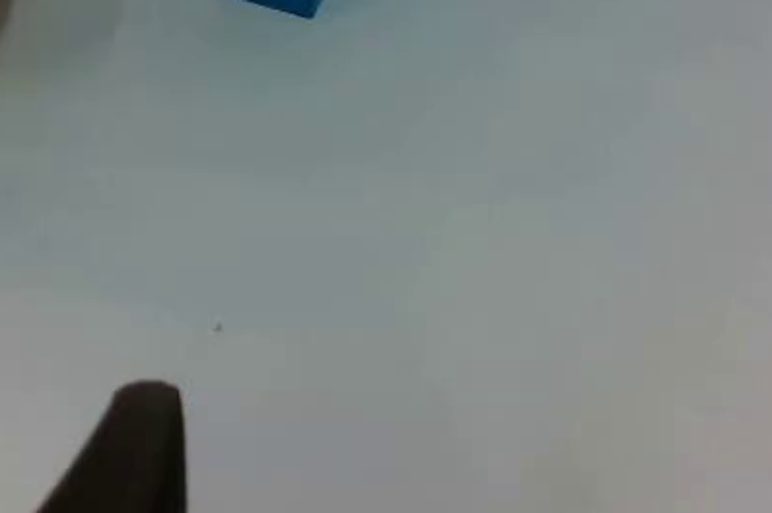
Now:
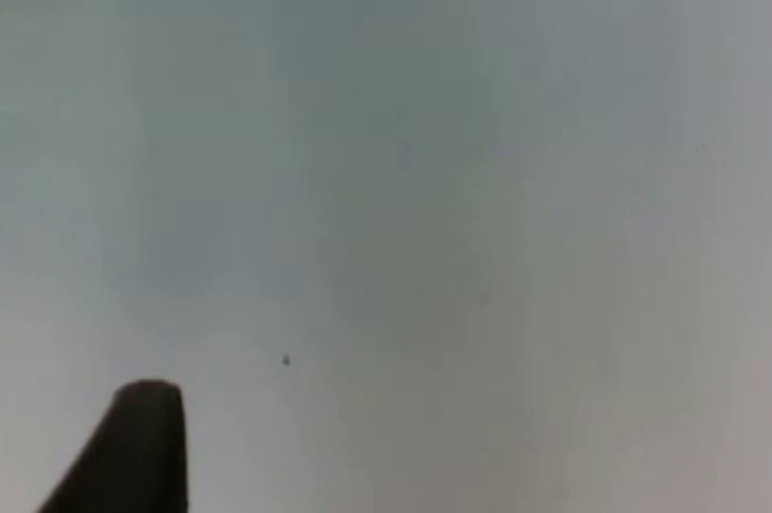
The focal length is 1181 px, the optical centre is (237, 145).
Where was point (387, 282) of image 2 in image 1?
[301, 272]
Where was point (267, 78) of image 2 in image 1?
[204, 143]
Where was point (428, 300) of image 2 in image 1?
[334, 283]
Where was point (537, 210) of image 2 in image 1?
[414, 222]
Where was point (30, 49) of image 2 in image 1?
[22, 129]
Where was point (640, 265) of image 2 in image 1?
[495, 255]
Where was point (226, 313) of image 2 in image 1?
[174, 296]
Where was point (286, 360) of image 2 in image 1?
[223, 326]
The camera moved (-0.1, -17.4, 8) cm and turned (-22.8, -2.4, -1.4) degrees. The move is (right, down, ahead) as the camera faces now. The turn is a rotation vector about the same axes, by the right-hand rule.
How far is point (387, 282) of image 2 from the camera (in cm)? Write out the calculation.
Match in image 1: (301, 272)
Lens distortion: small
Corrected for the turn = (301, 272) rotated by (22.8, 2.4, 1.4) degrees = (357, -207)
Disparity in y = -207 - 282 = -489 px
Pixels from centre = -207 - 145 = -352 px
Depth = (focal length · move down - pixels from centre · move ahead) / disparity = (1181 · (-17.4) - (-352) · 8) / (-489) = (-20549.4 - (-2816)) / (-489) = -17733.4 / (-489) = 36.3 cm
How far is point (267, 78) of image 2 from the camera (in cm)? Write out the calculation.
Match in image 1: (204, 143)
Lens distortion: small
Corrected for the turn = (204, 143) rotated by (22.8, 2.4, 1.4) degrees = (260, -354)
Disparity in y = -354 - 78 = -432 px
Pixels from centre = -354 - 145 = -499 px
Depth = (focal length · move down - pixels from centre · move ahead) / disparity = (1181 · (-17.4) - (-499) · 8) / (-432) = (-20549.4 - (-3992)) / (-432) = -16557.4 / (-432) = 38.3 cm
